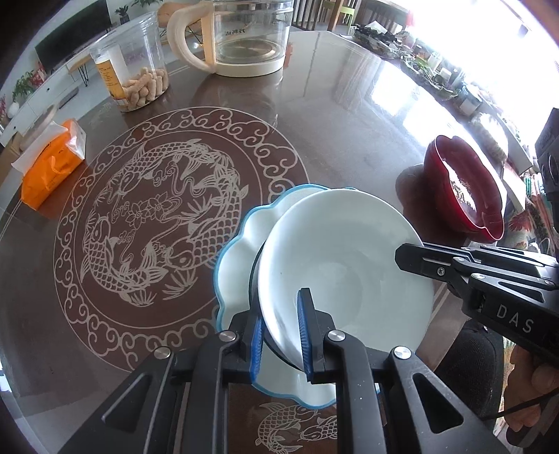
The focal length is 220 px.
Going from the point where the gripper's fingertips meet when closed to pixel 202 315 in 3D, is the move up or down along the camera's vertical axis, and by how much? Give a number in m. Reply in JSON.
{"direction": "down", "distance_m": 0.034}

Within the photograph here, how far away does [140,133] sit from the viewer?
0.232m

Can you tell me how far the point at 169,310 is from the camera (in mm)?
176

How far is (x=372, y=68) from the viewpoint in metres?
0.362

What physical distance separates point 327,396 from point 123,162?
1.124 ft

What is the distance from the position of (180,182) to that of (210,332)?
161 mm

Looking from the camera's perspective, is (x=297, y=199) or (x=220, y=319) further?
(x=297, y=199)

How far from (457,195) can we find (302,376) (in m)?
0.314

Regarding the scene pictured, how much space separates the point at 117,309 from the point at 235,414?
0.159 meters

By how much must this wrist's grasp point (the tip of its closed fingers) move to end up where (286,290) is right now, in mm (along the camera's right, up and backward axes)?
(3, 4, 2)

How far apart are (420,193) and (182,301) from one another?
1.050 feet

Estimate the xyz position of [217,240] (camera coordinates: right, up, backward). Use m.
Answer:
(-0.064, -0.001, -0.202)

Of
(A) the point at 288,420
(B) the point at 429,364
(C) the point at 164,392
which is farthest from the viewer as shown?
(B) the point at 429,364

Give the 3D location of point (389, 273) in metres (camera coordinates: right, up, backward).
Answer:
(0.076, -0.024, -0.139)

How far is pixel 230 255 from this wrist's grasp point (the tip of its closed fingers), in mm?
48

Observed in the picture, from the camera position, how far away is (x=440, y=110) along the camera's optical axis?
350 mm

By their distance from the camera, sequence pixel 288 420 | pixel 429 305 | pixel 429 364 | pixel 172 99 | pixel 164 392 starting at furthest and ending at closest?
pixel 172 99 → pixel 429 364 → pixel 288 420 → pixel 429 305 → pixel 164 392

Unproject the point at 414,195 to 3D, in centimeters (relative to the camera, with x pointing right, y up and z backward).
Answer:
(18.0, 6.1, -24.9)

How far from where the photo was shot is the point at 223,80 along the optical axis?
0.920 ft

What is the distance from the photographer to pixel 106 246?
18.4cm

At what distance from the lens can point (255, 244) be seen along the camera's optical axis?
6.45 inches

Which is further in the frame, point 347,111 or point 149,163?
point 347,111

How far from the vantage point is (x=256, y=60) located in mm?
265

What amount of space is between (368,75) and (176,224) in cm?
48.0

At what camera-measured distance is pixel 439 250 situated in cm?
11.0

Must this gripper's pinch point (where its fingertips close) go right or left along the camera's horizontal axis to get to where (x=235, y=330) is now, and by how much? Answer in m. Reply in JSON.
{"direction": "left", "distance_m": 0.021}
